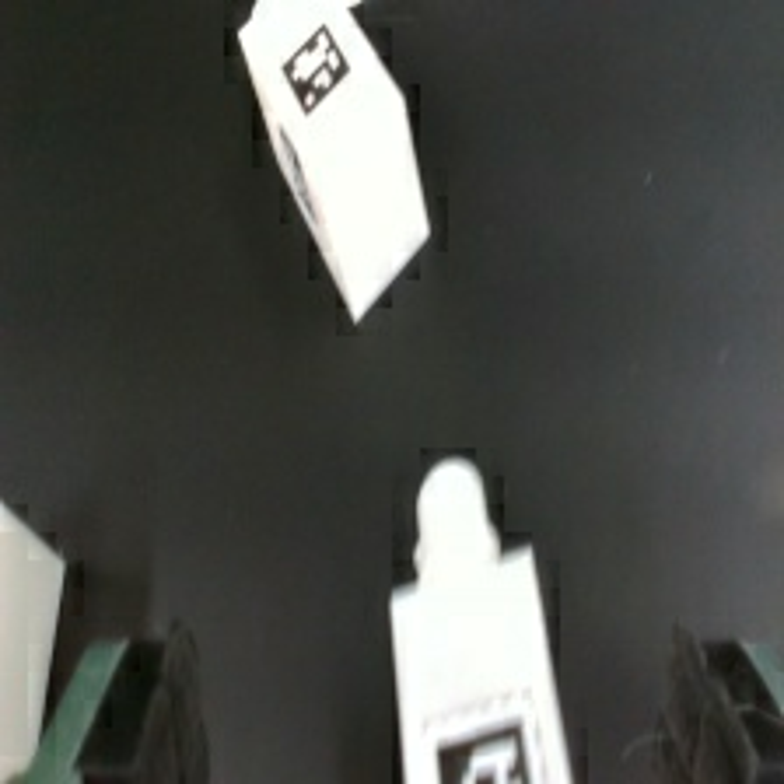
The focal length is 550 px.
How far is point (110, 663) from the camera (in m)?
0.075
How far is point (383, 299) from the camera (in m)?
0.215
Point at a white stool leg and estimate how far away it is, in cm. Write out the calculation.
Position in the image: (474, 652)
Endpoints: (394, 628), (544, 617)
Apparent span = √((544 - 394)² + (628 - 617)²) = 150 px
Physical span ≈ 3.7 cm
Depth = focal length × physical span / apparent span = 550 × 3.7 / 150 = 13.6 cm
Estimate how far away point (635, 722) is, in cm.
15.6
